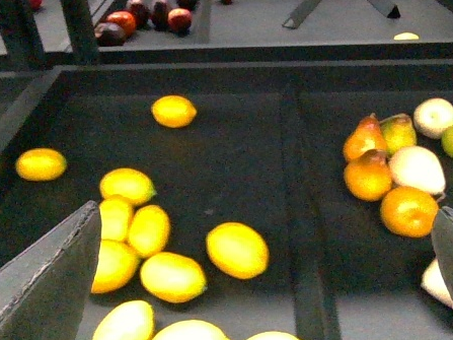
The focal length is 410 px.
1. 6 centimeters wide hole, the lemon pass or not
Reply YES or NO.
NO
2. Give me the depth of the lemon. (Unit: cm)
Roughly 51.0 centimeters
